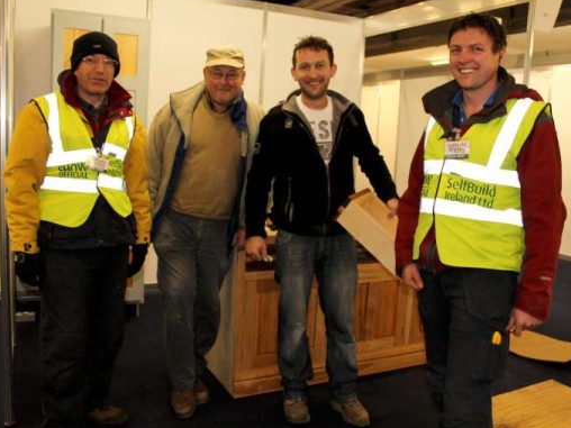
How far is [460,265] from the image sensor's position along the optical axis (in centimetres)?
169

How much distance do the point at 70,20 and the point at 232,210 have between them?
180cm

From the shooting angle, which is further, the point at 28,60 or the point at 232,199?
the point at 28,60

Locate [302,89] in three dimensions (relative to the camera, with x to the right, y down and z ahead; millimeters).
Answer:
(78, -560, 2476)

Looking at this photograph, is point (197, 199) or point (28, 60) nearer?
point (197, 199)

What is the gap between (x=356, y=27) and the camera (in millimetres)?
4697

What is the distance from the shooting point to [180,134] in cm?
251

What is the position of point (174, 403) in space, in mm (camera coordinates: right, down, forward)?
(-528, 906, 2637)

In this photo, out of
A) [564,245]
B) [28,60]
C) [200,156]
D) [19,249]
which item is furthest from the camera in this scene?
[564,245]

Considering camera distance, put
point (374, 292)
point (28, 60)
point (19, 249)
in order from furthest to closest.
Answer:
point (28, 60) > point (374, 292) > point (19, 249)

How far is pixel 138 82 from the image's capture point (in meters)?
3.67

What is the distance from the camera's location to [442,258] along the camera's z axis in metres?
1.73

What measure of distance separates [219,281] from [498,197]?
1.50m

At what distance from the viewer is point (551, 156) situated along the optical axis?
1.59 meters

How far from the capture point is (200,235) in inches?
102

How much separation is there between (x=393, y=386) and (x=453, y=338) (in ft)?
4.69

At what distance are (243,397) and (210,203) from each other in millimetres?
1038

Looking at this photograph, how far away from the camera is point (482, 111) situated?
5.59 ft

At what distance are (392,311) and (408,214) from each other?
1.37 metres

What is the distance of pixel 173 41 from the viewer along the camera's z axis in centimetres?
415

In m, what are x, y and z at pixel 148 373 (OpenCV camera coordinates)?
(-0.77, 0.90, 3.11)

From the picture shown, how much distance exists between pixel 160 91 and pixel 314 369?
2.40 m
